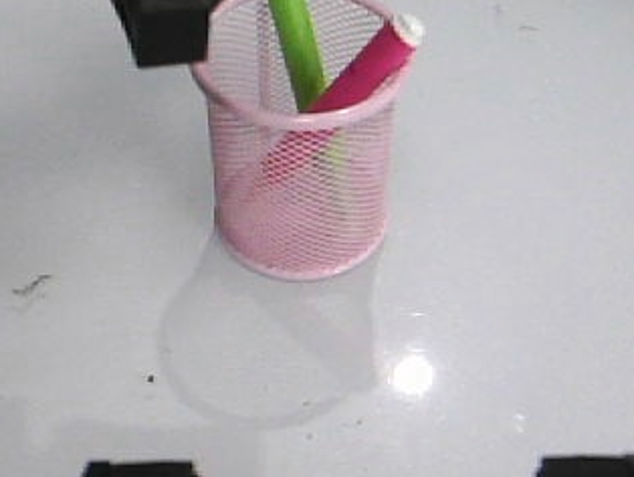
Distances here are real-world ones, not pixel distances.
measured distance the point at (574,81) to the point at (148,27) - 33.7 cm
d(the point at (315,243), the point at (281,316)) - 3.6 cm
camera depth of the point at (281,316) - 43.6 cm
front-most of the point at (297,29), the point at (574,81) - the point at (297,29)
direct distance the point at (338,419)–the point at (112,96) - 22.8 cm
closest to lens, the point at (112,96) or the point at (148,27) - the point at (148,27)
